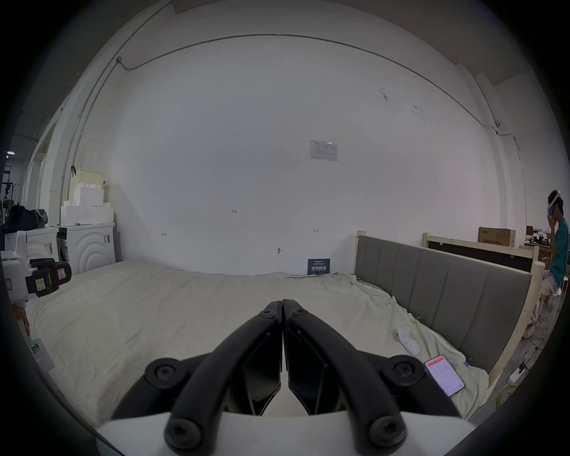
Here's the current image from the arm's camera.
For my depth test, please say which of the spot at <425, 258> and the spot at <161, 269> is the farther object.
spot at <161, 269>

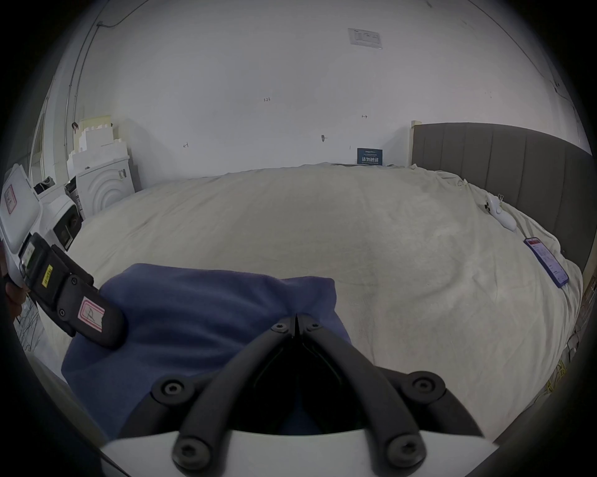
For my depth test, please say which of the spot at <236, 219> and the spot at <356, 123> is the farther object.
spot at <356, 123>

